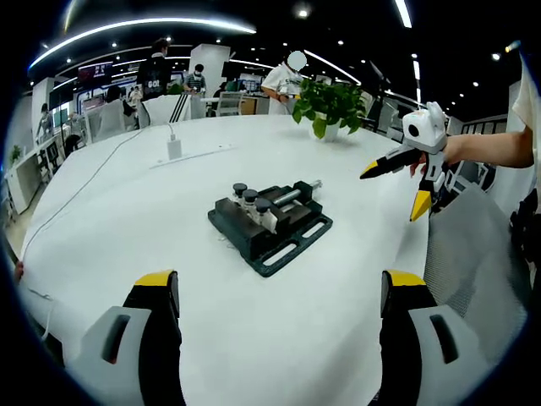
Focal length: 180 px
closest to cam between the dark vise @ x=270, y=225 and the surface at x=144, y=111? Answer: dark vise @ x=270, y=225
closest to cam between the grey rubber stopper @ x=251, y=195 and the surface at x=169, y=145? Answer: grey rubber stopper @ x=251, y=195
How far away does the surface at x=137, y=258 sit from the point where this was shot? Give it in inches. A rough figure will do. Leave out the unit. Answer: 7
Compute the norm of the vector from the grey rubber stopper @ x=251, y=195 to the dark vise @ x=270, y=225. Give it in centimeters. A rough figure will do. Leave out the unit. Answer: 4
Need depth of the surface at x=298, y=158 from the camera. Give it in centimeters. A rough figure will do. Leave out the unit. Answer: 55
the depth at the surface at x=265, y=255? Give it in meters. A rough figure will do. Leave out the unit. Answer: 0.21
